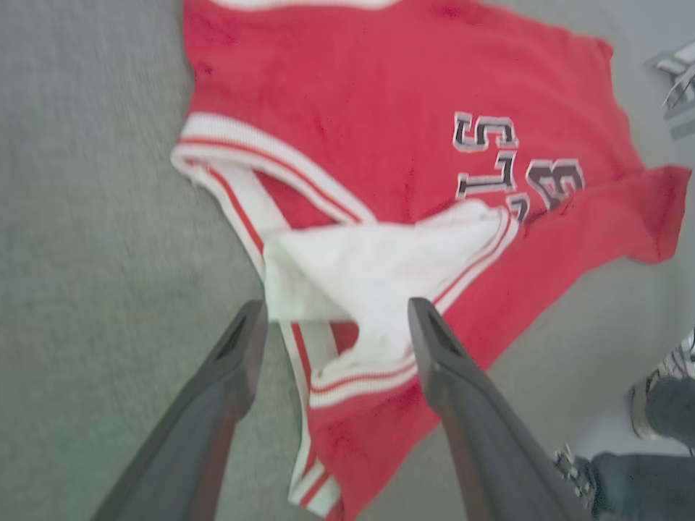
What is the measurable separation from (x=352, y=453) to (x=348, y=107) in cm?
18.4

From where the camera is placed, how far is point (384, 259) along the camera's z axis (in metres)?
0.186

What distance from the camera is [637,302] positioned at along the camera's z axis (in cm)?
32.2

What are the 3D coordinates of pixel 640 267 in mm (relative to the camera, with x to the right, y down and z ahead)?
(280, 7, 335)

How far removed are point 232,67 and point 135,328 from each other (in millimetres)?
132

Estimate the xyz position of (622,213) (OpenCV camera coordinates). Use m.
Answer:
(0.252, -0.044, 0.321)

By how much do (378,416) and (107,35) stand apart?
0.233 meters

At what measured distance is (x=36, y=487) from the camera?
119 mm

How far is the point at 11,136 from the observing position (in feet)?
0.456

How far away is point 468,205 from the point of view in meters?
0.232

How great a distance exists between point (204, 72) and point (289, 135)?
0.051 metres

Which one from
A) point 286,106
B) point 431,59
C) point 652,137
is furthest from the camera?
point 652,137

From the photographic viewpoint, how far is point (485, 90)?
10.80 inches

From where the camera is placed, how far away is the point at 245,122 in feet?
0.570

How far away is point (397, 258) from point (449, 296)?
0.147 feet

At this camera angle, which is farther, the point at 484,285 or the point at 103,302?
the point at 484,285

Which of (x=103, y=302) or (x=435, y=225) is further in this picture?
(x=435, y=225)

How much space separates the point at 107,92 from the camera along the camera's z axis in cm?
16.0

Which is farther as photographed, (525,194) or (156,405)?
(525,194)

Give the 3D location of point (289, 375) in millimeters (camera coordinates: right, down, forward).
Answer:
(-27, 53, 166)

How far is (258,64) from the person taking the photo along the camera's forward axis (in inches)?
7.18

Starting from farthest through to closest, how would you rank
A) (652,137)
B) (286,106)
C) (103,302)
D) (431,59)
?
1. (652,137)
2. (431,59)
3. (286,106)
4. (103,302)
